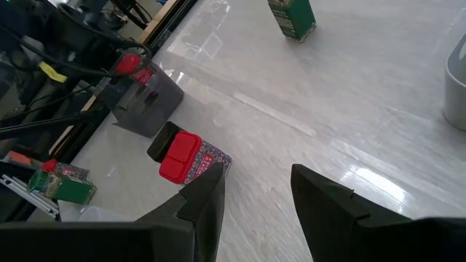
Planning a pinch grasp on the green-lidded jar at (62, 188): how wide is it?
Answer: roughly 4.6 cm
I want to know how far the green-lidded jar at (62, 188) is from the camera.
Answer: roughly 46.7 cm
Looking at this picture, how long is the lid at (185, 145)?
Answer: roughly 6.5 cm
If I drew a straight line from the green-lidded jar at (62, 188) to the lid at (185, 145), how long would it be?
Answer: roughly 33.9 cm
